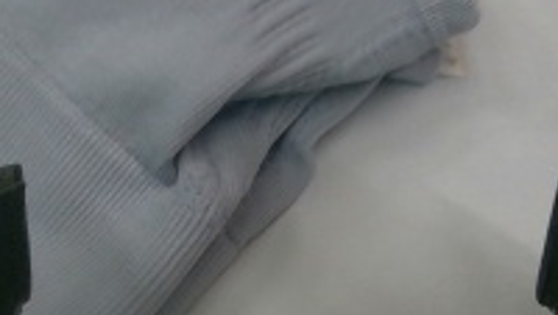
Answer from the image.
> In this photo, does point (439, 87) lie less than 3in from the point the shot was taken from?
no
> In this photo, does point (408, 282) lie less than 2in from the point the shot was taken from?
no
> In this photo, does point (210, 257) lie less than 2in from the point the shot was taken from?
no
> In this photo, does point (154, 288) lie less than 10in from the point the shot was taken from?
yes
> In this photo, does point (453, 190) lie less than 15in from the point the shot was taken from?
yes
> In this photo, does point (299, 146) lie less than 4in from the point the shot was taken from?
no
